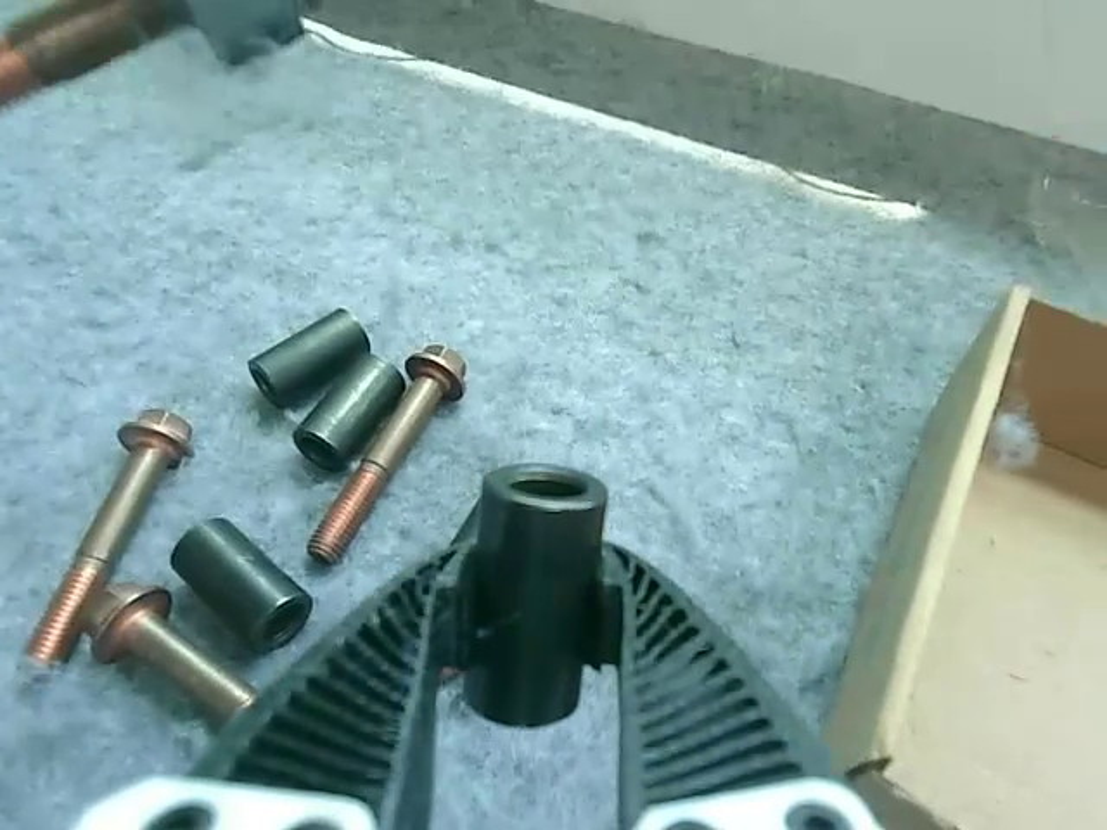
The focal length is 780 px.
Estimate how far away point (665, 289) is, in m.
0.294
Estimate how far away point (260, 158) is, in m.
0.331
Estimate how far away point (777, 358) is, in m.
0.274
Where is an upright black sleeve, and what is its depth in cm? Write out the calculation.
Location: (531, 597)
Opposite edges: (521, 727), (539, 463)
Size in the image = √((539 - 521)² + (727 - 463)²) = 265 px
Actual size ≈ 3.9 cm
Depth = focal length · actual size / size in the image = 780 · 3.9 / 265 = 11.5 cm
